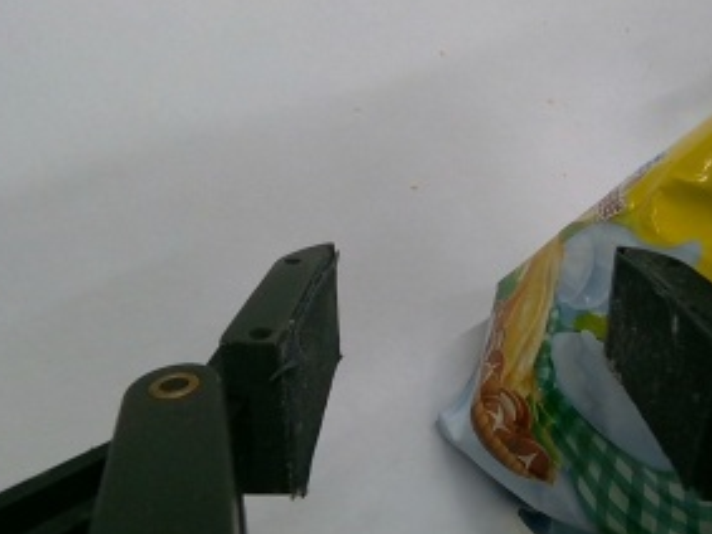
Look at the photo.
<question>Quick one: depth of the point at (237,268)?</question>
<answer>192 mm.</answer>
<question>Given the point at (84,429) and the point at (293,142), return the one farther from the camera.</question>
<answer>The point at (293,142).</answer>
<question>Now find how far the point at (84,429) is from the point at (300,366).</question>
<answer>102 mm.</answer>
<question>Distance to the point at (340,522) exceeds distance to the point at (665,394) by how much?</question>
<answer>79 mm.</answer>
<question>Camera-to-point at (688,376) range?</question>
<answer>72 mm.</answer>
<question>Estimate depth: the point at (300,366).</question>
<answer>83 mm.</answer>
